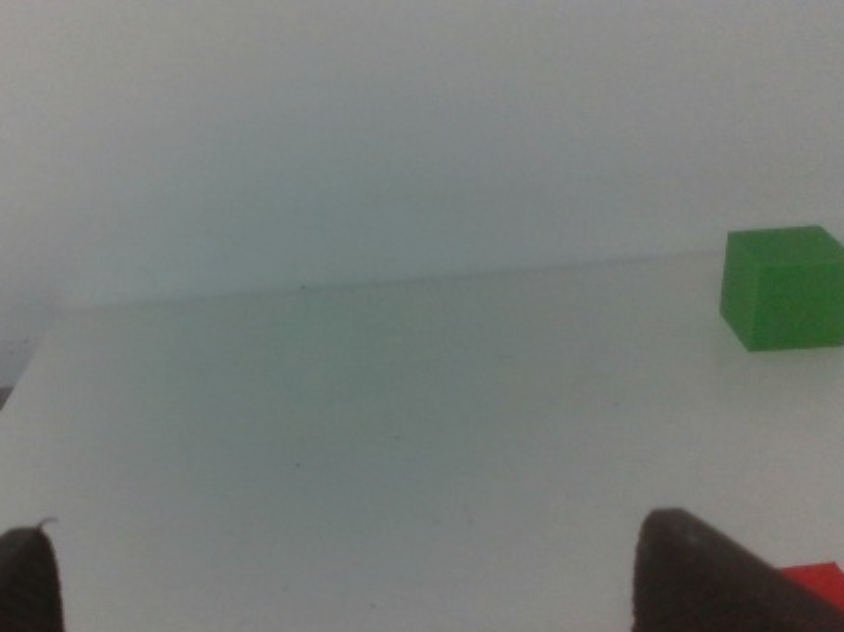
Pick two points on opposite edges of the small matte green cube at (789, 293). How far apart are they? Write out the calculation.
Physical span ≈ 6.7 cm
Edges: (789, 229), (789, 348)
Span in pixels = 348 - 229 = 119 px
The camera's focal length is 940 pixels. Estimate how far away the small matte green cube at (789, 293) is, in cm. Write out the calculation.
Depth = focal length × physical span / span in pixels = 940 × 6.7 / 119 = 52.9 cm
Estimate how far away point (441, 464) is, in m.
0.451
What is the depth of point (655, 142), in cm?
60.4
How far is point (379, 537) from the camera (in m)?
0.407
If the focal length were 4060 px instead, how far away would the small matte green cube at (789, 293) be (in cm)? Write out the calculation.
Depth = focal length × physical span / span in pixels = 4060 × 6.7 / 119 = 228.6 cm
